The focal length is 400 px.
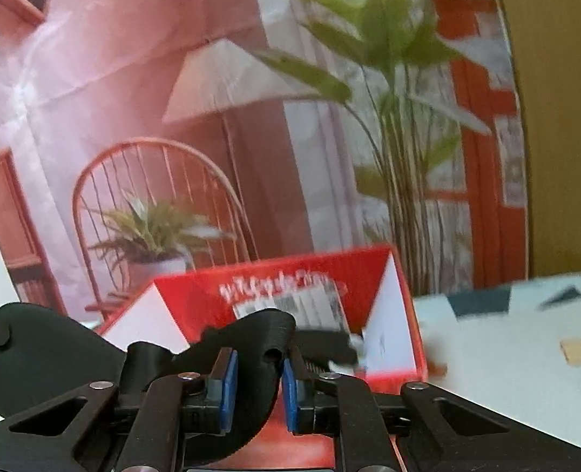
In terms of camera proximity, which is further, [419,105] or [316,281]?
[419,105]

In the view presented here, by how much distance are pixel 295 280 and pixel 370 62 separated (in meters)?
0.381

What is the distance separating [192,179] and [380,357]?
0.512 meters

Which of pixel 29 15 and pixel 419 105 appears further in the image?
pixel 29 15

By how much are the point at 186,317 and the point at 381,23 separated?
0.538 meters

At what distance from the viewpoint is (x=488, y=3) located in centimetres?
52.1

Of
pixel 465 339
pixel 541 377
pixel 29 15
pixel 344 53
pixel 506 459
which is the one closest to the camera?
pixel 506 459

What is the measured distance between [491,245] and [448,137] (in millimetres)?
202

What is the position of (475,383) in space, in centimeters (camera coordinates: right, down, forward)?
(19.8, 15.1, 37.2)

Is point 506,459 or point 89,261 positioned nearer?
point 506,459

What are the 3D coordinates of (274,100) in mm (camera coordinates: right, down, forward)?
(-25, -230, 658)

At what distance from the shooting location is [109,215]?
31.57 inches

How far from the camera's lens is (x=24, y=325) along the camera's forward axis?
0.586ft

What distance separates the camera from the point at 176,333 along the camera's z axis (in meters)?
0.508

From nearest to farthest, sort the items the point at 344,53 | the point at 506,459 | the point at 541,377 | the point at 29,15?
the point at 506,459
the point at 541,377
the point at 344,53
the point at 29,15

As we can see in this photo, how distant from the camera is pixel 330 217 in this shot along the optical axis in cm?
70.8

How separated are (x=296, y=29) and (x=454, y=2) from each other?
0.268 meters

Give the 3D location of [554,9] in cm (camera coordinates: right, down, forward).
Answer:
(42.4, -36.3, 46.1)

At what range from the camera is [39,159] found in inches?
31.21

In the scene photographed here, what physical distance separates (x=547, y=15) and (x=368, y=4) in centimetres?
29.8

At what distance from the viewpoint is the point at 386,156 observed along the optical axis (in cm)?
65.1

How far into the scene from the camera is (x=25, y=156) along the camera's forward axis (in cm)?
79.8

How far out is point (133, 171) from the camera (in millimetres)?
755
